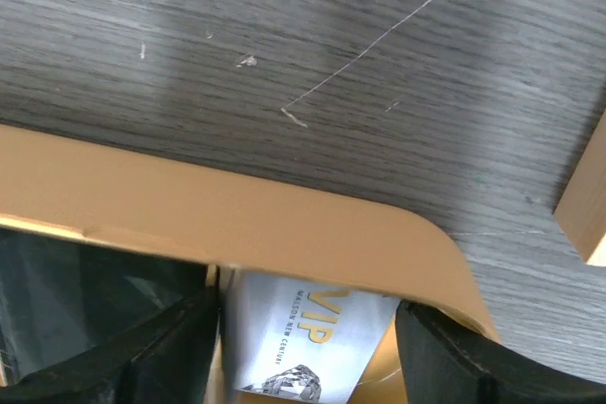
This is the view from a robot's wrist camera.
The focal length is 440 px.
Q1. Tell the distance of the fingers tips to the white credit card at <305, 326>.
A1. 0.018 m.

